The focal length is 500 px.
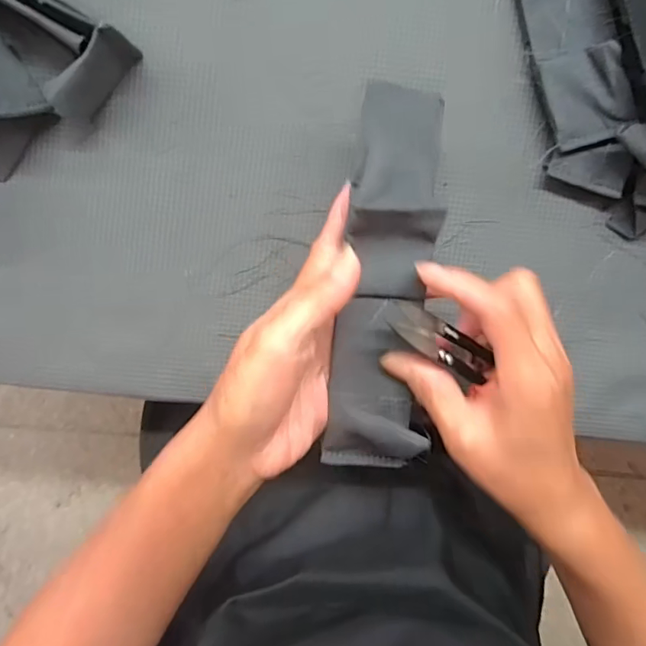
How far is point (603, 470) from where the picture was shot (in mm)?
1238

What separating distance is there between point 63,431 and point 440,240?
1.202 meters

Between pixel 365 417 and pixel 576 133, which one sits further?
pixel 576 133

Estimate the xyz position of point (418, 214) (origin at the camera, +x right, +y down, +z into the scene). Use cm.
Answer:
(4.5, -5.0, 23.4)

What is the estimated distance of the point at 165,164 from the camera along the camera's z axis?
305 mm

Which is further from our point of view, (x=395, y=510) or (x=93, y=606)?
(x=395, y=510)

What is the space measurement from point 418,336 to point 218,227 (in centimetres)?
14.8

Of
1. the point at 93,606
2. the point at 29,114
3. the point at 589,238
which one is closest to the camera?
the point at 93,606

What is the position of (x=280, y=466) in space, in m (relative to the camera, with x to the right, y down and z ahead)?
(-0.020, 0.069, 0.242)

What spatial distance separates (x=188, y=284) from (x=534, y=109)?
23.7 cm

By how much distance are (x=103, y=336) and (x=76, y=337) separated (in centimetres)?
1.8

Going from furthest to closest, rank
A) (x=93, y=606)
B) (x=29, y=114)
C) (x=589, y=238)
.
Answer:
1. (x=589, y=238)
2. (x=29, y=114)
3. (x=93, y=606)

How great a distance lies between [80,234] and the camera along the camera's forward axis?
0.312 meters

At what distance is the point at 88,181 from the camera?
0.304m

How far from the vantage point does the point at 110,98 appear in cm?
29.4

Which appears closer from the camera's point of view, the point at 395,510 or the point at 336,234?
the point at 336,234

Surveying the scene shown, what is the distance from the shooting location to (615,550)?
25.0 centimetres

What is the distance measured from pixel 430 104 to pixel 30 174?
0.238 meters

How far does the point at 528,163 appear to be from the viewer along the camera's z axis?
310mm

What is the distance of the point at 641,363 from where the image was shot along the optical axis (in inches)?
12.98

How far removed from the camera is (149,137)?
11.87 inches

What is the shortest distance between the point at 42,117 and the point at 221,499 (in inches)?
9.42

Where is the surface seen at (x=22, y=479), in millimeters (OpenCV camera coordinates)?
(-768, 401, 1280)
